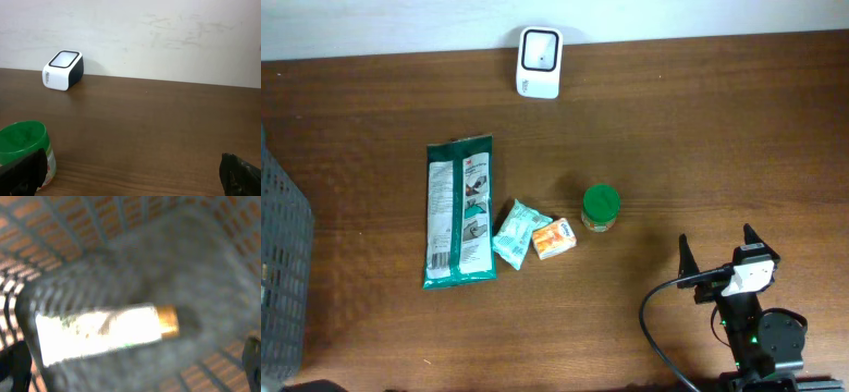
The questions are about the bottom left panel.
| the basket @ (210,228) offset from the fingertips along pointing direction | 29.2 cm. |
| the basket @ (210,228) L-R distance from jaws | Right: 12.3 cm. |
